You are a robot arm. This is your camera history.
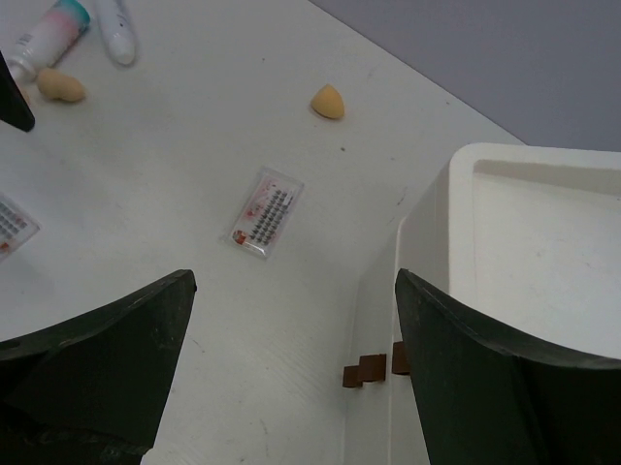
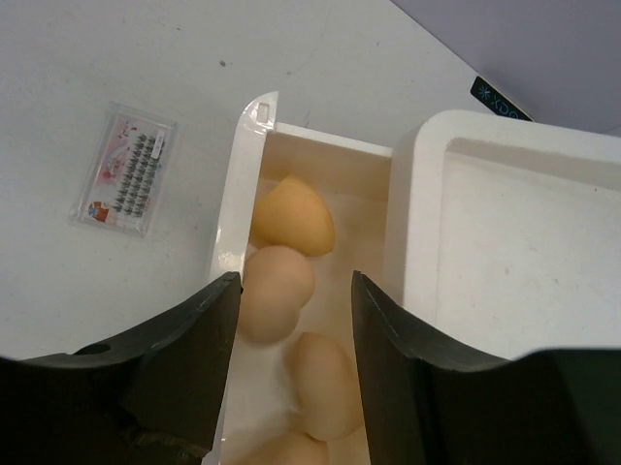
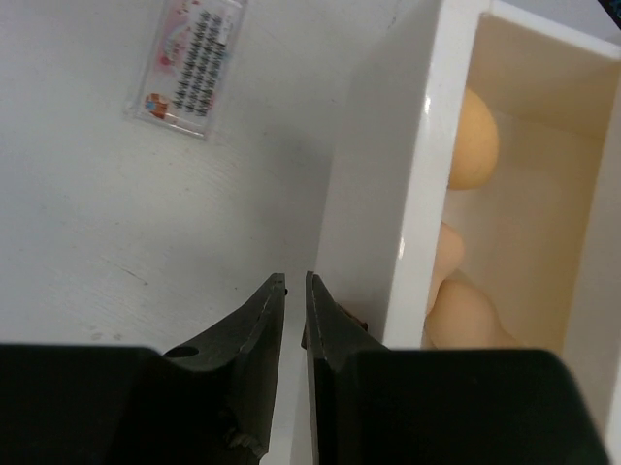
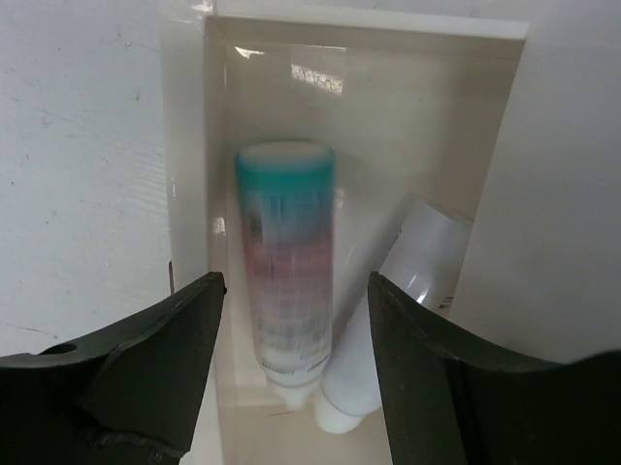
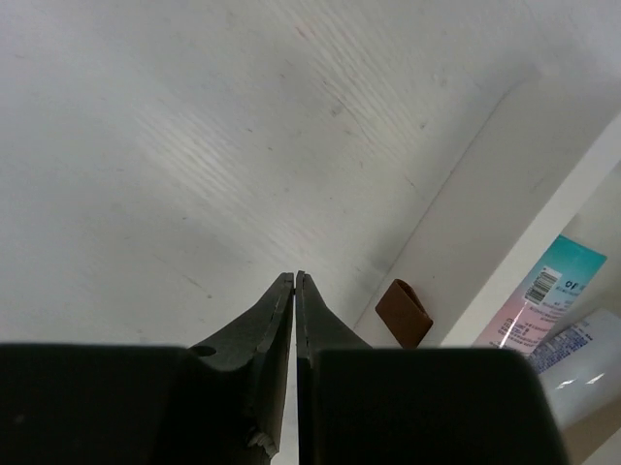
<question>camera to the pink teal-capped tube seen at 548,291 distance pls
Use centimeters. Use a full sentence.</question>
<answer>The pink teal-capped tube seen at 548,291 is at a depth of 18.8 cm.</answer>
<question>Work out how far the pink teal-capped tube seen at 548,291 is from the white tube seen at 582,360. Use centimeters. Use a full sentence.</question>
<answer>The straight-line distance between the pink teal-capped tube seen at 548,291 and the white tube seen at 582,360 is 6.7 cm.</answer>
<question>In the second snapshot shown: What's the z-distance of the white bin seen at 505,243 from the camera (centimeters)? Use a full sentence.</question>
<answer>Seen from the camera, the white bin seen at 505,243 lies at a depth of 18.6 cm.</answer>
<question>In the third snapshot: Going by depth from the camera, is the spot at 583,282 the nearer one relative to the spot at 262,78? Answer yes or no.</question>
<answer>Yes.</answer>
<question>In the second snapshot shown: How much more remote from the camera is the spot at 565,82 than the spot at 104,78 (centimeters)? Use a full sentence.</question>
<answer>Relative to the camera, the spot at 565,82 is deeper than the spot at 104,78 by 11.7 cm.</answer>
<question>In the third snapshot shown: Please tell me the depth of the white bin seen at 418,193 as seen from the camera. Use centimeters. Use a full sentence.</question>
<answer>The depth at the white bin seen at 418,193 is 11.2 cm.</answer>
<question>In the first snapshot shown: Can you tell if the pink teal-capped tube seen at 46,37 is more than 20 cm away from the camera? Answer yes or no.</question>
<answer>Yes.</answer>
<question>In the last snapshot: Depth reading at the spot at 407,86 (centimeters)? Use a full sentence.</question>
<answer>The range from the camera to the spot at 407,86 is 19.5 cm.</answer>
